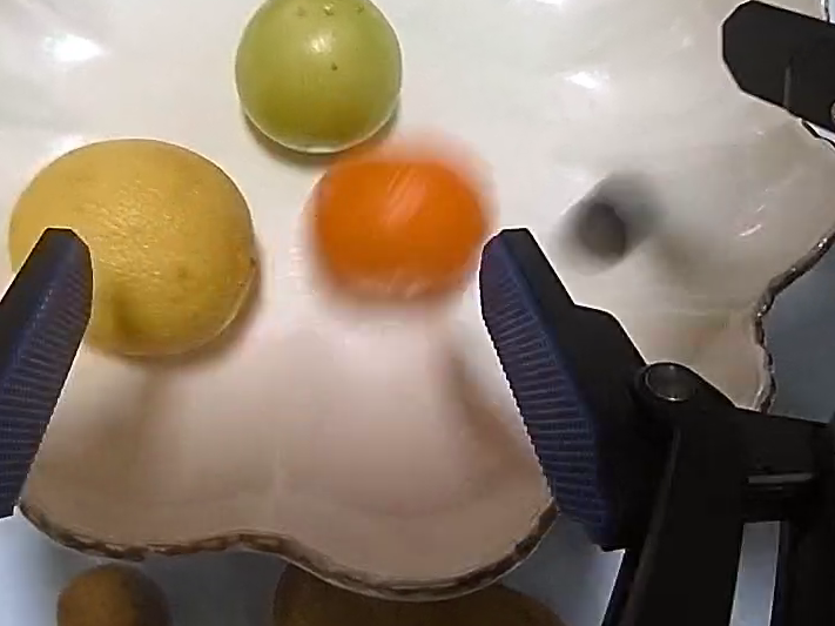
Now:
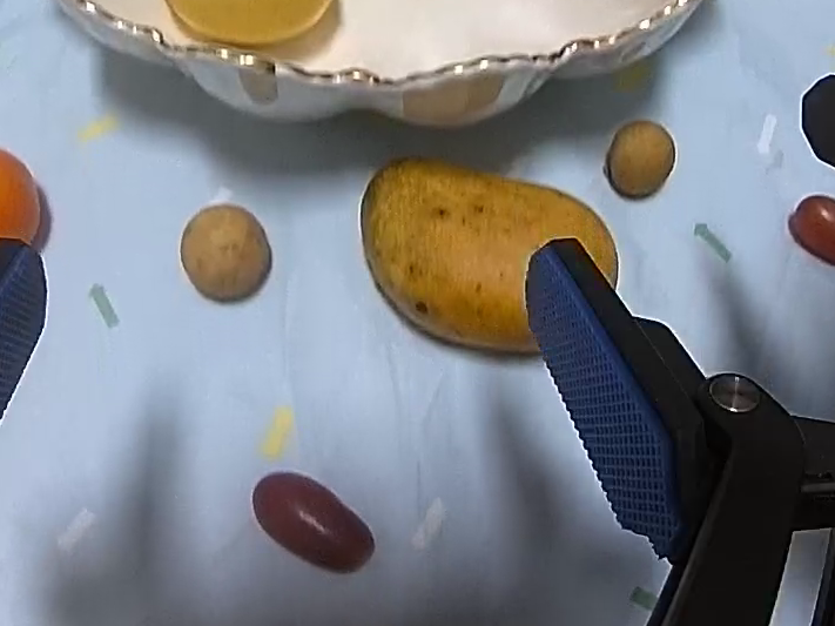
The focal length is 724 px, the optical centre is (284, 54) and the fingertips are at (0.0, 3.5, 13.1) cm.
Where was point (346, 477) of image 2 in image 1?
out of view
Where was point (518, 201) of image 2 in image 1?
out of view
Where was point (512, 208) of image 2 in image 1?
out of view
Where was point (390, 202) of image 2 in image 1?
[309, 619]
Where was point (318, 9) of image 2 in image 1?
[226, 319]
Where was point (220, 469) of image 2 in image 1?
out of view
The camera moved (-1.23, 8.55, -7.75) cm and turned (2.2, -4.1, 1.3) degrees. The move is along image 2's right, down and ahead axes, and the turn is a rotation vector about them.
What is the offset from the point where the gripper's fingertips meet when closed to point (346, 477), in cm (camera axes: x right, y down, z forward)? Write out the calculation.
In image 1: out of view, so can't triangulate
Depth by eye ≈ 16.5 cm
Right of the camera ≈ 1.6 cm
Down from the camera ≈ 11.0 cm
From the fingertips = (right, down, depth) − fingertips = (1.6, 11.0, 16.5) − (0.0, 3.5, 13.1) = (1.6, 7.5, 3.4) cm
Between the fingers? no
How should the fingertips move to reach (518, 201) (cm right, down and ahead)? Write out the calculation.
In image 1: out of view, so can't triangulate
Depth by eye ≈ 18.0 cm
Right of the camera ≈ 6.1 cm
Down from the camera ≈ 3.9 cm
From the fingertips = (right, down, depth) − fingertips = (6.1, 3.9, 18.0) − (0.0, 3.5, 13.1) = (6.1, 0.4, 4.9) cm
Between the fingers? no
